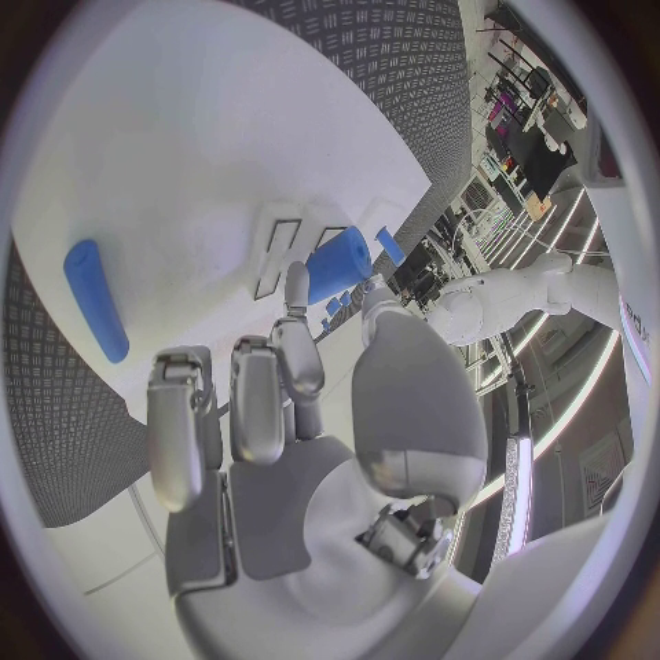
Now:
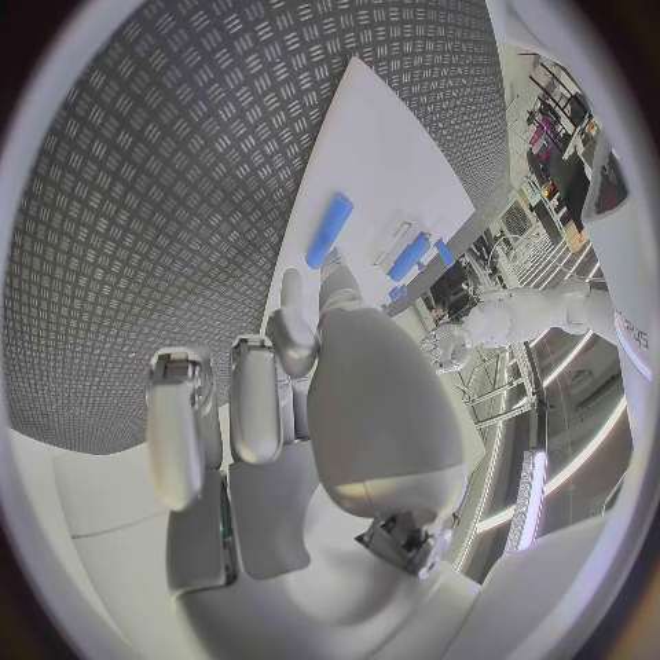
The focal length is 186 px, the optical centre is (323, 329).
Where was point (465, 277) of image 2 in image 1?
[428, 258]
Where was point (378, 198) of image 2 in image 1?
[196, 202]
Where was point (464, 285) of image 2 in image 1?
[428, 267]
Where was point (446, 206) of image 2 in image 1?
[382, 181]
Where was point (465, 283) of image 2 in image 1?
[429, 265]
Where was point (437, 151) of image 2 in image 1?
[325, 69]
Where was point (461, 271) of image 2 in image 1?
[424, 253]
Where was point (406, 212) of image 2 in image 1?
[291, 203]
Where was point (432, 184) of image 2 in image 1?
[336, 142]
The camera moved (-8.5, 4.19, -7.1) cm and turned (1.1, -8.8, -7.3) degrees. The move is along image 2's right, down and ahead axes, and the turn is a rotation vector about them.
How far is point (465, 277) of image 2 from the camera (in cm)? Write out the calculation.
In image 1: (428, 258)
Lens distortion: too large to triangulate
Depth by eye ≈ 153.1 cm
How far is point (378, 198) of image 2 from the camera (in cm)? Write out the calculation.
In image 1: (196, 202)
Lens distortion: too large to triangulate
Depth by eye ≈ 13.9 cm
